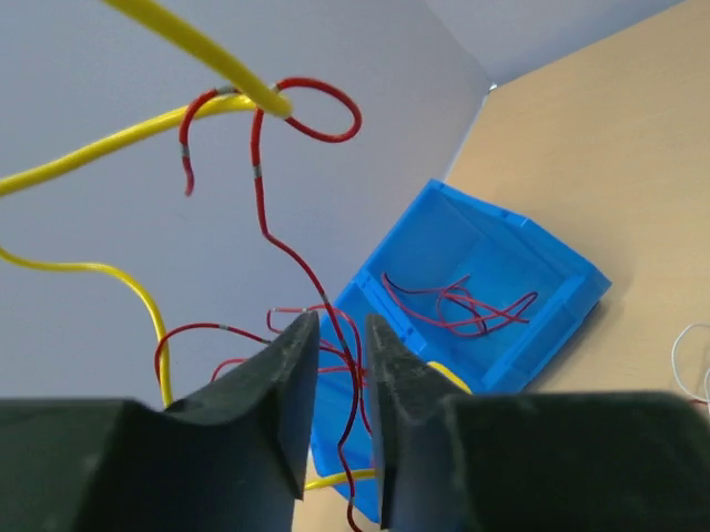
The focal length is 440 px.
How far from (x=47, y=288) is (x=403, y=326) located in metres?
0.395

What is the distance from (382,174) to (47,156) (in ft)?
1.461

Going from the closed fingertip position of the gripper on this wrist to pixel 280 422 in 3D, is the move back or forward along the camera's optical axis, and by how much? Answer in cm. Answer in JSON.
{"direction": "back", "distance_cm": 5.9}

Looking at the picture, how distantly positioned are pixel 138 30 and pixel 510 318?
1.800ft

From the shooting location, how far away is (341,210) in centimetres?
66.4

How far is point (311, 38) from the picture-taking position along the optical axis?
631 millimetres

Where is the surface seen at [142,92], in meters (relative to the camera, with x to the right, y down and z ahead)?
(-0.261, -0.218, 0.521)

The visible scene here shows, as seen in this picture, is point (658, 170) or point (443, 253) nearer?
point (658, 170)

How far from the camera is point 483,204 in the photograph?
1.413 feet

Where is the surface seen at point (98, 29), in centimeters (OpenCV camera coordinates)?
(-30.0, -28.0, 49.5)

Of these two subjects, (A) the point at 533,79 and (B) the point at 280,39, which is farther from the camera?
(A) the point at 533,79

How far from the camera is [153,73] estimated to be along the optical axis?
1.727 ft

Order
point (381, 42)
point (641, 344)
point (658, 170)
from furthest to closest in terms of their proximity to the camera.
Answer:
point (381, 42), point (658, 170), point (641, 344)

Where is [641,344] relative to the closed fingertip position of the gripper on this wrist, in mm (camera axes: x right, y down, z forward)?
(237, 43, 201)

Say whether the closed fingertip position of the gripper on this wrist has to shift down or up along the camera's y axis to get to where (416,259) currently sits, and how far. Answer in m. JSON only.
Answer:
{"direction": "up", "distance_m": 0.032}

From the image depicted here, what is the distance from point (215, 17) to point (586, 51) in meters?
0.527

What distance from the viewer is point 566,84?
62.8cm

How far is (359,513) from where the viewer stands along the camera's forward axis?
0.489 metres

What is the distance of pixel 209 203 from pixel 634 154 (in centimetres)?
50.3

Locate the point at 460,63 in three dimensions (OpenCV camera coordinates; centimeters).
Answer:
(18.5, -37.6, 77.7)

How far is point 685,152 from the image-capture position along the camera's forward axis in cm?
41.4

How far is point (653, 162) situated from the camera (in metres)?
0.436

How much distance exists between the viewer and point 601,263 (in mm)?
421

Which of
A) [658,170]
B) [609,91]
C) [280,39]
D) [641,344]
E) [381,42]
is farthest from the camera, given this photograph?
[381,42]

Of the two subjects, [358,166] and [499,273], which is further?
[358,166]

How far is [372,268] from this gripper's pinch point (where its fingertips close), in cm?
40.7

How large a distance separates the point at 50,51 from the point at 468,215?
505mm
